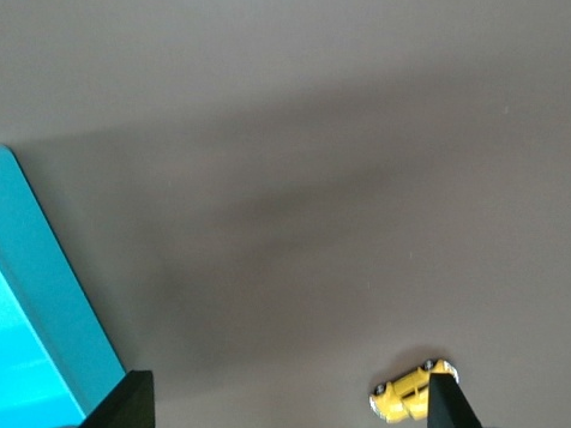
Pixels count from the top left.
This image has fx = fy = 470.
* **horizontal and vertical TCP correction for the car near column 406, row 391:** 11.0 cm right; 19.7 cm down.
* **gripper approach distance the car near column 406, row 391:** 38.1 cm.
